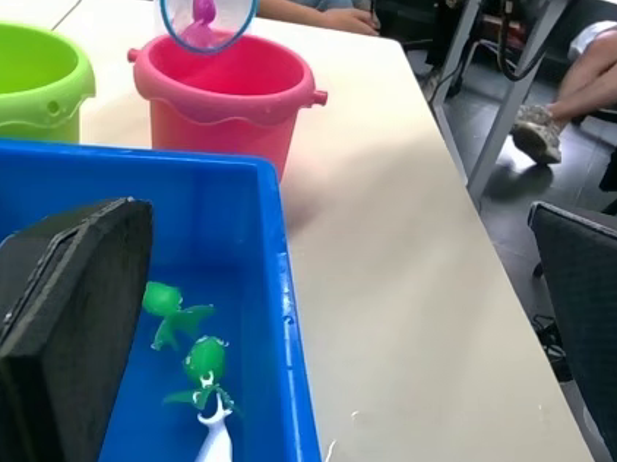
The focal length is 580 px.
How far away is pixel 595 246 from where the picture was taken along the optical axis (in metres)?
0.080

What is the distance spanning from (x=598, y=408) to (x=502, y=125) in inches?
60.30

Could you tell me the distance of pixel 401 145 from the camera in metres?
0.516

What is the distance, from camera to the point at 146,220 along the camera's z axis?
9.9 centimetres

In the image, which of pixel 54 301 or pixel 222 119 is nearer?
pixel 54 301

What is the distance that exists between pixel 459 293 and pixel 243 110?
0.182m

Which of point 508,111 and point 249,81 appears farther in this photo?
point 508,111

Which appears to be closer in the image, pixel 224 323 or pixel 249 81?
pixel 224 323

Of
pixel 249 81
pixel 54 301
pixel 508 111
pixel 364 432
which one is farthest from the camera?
pixel 508 111

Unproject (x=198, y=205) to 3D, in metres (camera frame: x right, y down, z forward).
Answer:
(-0.058, -0.014, 0.299)

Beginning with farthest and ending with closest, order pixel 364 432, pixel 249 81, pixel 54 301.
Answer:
pixel 249 81 > pixel 364 432 > pixel 54 301

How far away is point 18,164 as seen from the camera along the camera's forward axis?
0.280m

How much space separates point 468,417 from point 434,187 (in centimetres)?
21.8

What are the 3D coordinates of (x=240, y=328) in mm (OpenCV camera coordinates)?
(-34, 47, 288)

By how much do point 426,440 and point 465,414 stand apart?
3.0 cm

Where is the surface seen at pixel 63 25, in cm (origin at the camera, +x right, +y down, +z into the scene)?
(-26.1, -21.8, 59.6)

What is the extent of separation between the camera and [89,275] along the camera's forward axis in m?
0.072

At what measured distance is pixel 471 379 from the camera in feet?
1.051

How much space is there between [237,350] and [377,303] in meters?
0.108

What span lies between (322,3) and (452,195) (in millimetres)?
722

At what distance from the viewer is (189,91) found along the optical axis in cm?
32.7

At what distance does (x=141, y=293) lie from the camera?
9.8cm

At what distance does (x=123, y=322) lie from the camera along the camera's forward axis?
0.288 ft
